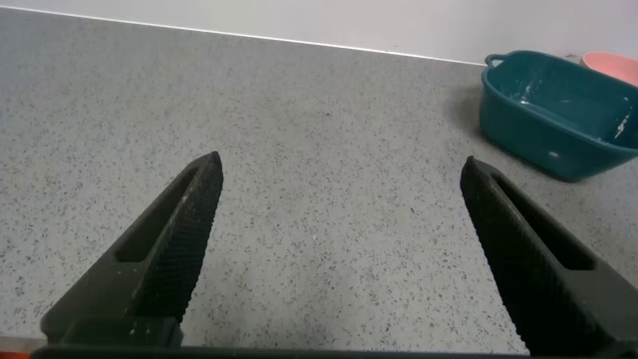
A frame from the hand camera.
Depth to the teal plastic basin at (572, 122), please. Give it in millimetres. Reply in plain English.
Estimated at 483 millimeters.

